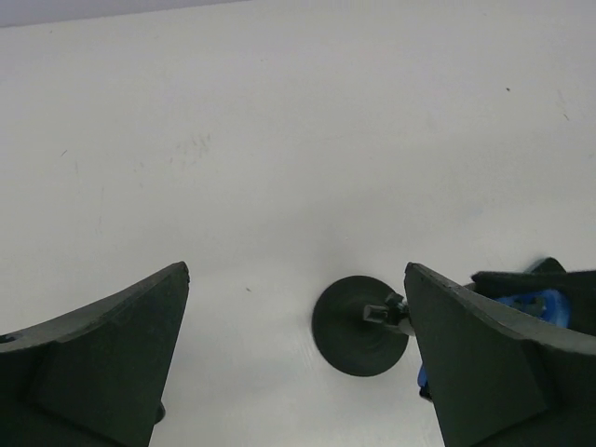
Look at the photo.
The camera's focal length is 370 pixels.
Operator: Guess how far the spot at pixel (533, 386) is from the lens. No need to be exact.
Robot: Close to 67 millimetres.
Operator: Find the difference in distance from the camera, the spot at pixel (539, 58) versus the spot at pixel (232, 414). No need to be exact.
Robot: The spot at pixel (539, 58) is 185 millimetres farther back.
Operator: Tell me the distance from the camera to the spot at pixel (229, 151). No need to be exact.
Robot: It's about 472 millimetres away.
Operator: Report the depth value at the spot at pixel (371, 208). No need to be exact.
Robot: Depth: 466 millimetres.
